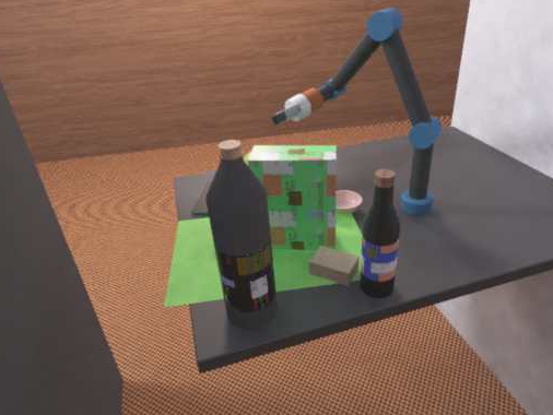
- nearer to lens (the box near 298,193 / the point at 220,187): point at 220,187
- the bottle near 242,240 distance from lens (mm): 575
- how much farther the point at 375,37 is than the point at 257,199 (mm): 211
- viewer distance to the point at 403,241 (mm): 835
